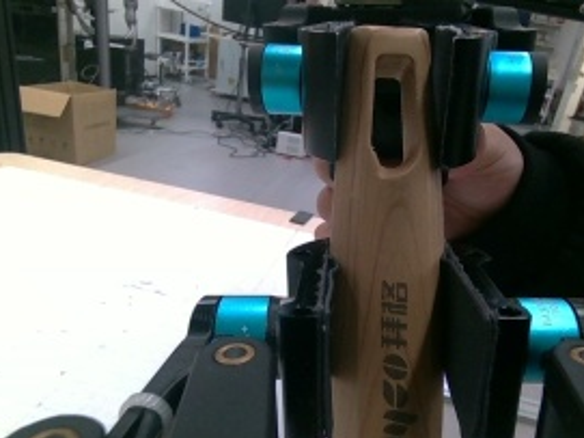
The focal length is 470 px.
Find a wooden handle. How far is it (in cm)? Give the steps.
Position in the image: (386, 199)
Endpoints: (341, 271), (438, 271)
Apparent size = 438 - 341 = 97 px
True size: about 1.7 cm
Depth = focal length * true size / apparent size = 470 * 1.7 / 97 = 8.2 cm
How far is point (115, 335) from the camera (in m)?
0.33
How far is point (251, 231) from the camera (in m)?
0.54
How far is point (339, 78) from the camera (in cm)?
8.4
